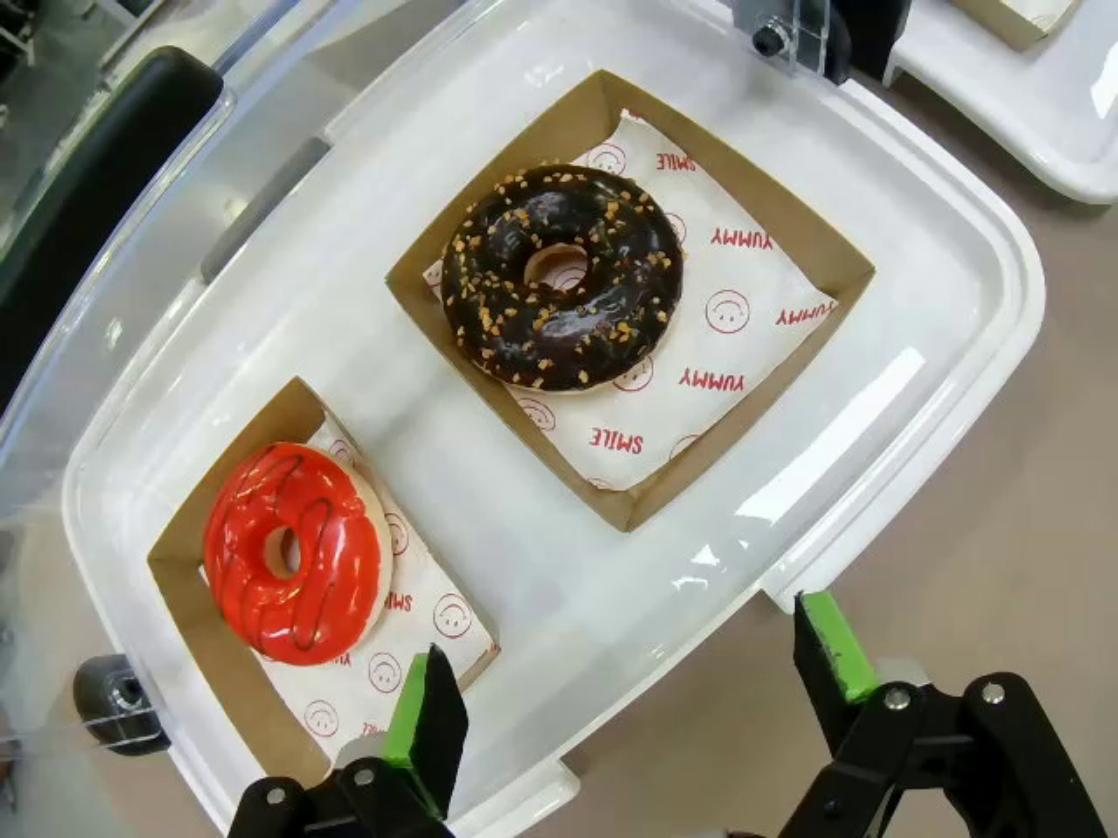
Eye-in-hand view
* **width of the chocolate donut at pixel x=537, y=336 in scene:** 88 millimetres
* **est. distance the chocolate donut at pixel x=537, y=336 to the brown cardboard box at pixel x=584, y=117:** 100 millimetres
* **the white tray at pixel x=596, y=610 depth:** 234 millimetres
